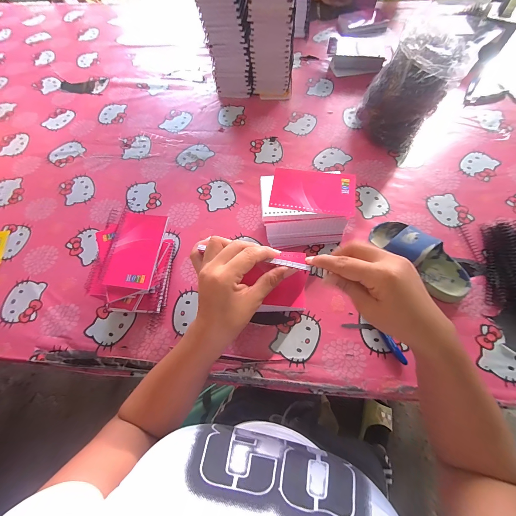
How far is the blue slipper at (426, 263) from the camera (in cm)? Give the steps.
Edge pixels: (383, 222), (466, 295)
Physical size across the view ≈ 19.1 cm
Size in pixels = √((466 − 383)² + (295 − 222)²) = 111 px
Focal length ≈ 250 px
Distance = focal length × physical size / size in pixels = 250 × 19.1 / 111 = 43.0 cm
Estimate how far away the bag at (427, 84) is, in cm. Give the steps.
Edge pixels: (500, 29), (397, 165)
Physical size across the view ≈ 35.0 cm
Size in pixels = √((500 − 397)² + (165 − 29)²) = 171 px
Distance = focal length × physical size / size in pixels = 250 × 35.0 / 171 = 51.2 cm
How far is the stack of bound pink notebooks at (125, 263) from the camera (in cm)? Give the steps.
Edge pixels: (130, 212), (130, 313)
Physical size across the view ≈ 17.7 cm
Size in pixels = 313 − 212 = 101 px
Distance = focal length × physical size / size in pixels = 250 × 17.7 / 101 = 43.8 cm
